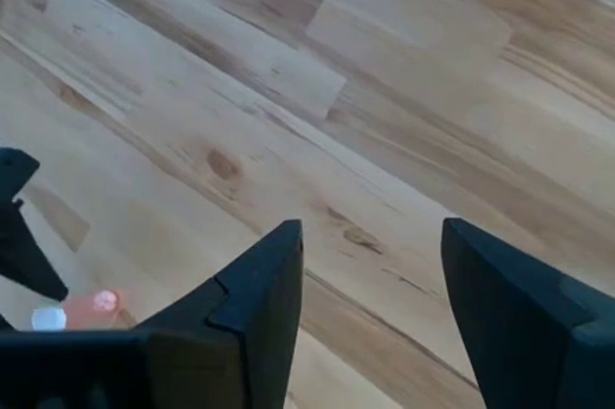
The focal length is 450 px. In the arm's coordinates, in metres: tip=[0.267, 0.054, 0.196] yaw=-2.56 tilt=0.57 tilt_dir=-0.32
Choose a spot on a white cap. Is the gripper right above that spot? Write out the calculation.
White cap: pixel (47, 316)
Where the gripper would land: (468, 210)
Error right in the picture ≈ -0.291 m
Error up in the picture ≈ -0.079 m
Picture right, in the arm's axes = (cos(yaw), sin(yaw)) = (cos(-2.56), sin(-2.56)) = (-0.836, -0.549)
Picture up, in the arm's axes = (-sin(yaw), cos(yaw)) = (0.549, -0.836)
Move = error right * picture right + error up * picture up = -0.291 * (-0.836, -0.549) + (-0.079) * (0.549, -0.836) = (0.200, 0.226) m
New position = tip + move = (0.267, 0.054) + (0.200, 0.226) = (0.467, 0.280) m
Length of the move = sqrt(0.200^2 + 0.226^2) = 0.302 m
Lined up (within 0.02 m)? 0.302 >= 0.02, so no
